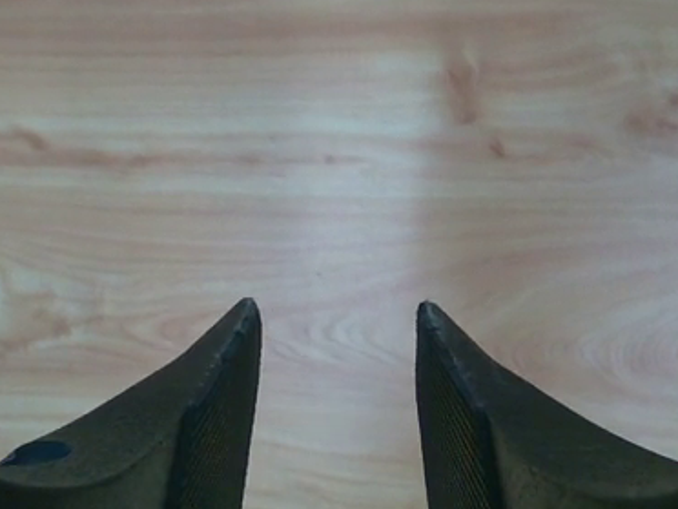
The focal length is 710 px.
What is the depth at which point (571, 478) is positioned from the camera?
0.06 meters

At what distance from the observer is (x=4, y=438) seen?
37.8cm

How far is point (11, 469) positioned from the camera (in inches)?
2.67

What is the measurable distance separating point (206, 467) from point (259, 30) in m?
0.27

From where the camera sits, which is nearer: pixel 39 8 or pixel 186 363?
pixel 186 363

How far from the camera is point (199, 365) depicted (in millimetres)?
109

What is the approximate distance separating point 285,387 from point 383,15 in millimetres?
181

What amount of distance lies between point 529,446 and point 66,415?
33.8 cm

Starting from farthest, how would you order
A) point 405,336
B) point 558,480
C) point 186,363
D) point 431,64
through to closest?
point 405,336
point 431,64
point 186,363
point 558,480

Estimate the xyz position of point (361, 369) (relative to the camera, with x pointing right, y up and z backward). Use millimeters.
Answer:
(11, -55, -341)

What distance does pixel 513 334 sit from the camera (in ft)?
1.07

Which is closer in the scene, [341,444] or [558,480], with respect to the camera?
[558,480]

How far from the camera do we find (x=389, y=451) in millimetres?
346

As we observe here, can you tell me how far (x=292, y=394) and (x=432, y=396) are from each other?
234 millimetres

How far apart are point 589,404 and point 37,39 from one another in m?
0.32

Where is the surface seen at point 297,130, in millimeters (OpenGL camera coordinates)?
(-19, 58, -329)

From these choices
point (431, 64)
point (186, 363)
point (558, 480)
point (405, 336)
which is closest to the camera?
point (558, 480)

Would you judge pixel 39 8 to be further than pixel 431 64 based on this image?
Yes

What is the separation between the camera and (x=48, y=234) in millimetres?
357

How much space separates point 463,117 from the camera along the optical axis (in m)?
0.32

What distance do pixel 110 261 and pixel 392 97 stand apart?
0.526 ft

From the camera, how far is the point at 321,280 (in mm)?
338

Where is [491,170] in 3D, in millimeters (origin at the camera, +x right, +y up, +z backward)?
(68, 38, -318)
